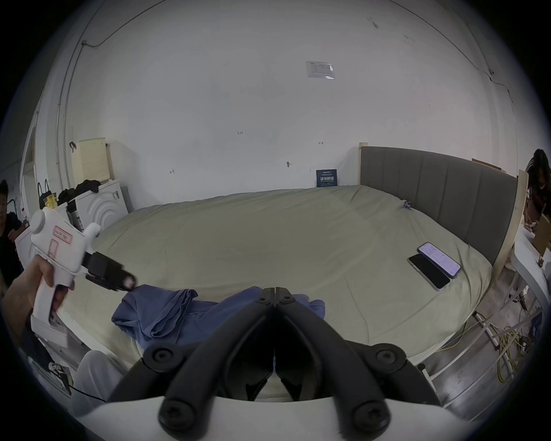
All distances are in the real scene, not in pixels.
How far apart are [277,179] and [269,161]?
154 millimetres

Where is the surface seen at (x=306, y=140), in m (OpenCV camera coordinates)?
(0.236, -0.614, 1.134)

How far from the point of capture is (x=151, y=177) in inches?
46.17

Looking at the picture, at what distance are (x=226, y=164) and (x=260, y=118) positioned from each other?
438 millimetres

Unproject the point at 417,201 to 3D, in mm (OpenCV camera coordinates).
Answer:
(673, -90, 581)

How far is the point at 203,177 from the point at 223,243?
883mm

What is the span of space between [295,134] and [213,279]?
3.696ft

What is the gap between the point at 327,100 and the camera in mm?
1000

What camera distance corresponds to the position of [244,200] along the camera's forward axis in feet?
3.259

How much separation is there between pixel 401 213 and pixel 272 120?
1.041 metres

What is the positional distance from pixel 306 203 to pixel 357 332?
0.669 m

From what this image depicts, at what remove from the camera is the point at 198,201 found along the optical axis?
1.091 meters

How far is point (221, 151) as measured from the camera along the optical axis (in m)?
1.142

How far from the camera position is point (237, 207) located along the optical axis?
0.885m

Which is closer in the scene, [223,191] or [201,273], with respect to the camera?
[201,273]

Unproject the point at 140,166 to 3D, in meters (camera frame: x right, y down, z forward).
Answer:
(-1.262, -0.509, 1.120)

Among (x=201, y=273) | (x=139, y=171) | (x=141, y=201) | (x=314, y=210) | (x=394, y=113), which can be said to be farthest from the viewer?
(x=141, y=201)

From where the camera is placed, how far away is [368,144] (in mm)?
1073

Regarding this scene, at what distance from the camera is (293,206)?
32.10 inches

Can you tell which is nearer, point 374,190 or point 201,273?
point 201,273

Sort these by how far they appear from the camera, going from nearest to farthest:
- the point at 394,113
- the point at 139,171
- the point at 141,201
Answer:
the point at 394,113 → the point at 139,171 → the point at 141,201

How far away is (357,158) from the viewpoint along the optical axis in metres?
1.196

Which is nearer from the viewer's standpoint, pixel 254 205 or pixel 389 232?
pixel 389 232
